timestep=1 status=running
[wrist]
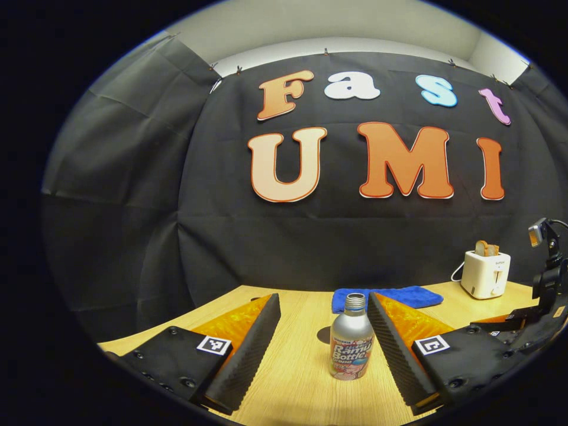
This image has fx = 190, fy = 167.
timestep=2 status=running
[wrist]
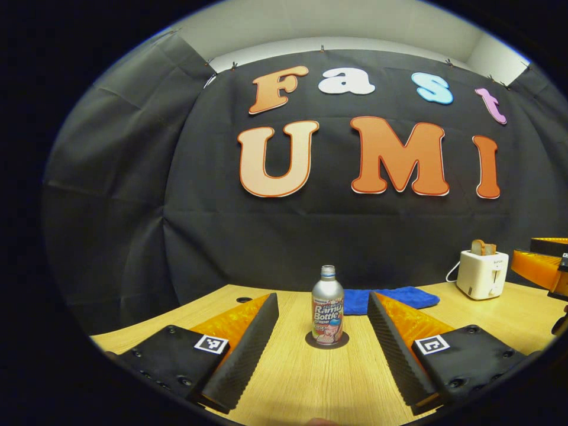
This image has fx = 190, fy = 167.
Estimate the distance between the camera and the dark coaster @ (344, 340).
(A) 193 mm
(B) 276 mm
B
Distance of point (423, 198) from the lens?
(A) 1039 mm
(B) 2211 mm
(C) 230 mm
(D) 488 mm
D
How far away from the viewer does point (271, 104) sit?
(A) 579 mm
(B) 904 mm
A
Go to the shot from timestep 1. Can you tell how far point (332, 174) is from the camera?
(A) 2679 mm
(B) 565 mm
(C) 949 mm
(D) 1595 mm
B
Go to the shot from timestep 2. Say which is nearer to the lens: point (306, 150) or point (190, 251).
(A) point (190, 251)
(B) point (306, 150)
B
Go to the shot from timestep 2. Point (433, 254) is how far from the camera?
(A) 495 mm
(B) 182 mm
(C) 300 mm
A
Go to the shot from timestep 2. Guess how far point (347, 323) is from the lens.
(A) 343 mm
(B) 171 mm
A
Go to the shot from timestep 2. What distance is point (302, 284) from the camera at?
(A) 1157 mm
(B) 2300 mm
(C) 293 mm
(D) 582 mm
D
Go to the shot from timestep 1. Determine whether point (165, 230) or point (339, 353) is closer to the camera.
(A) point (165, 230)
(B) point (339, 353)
B
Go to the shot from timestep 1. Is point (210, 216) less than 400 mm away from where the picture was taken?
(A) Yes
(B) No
B
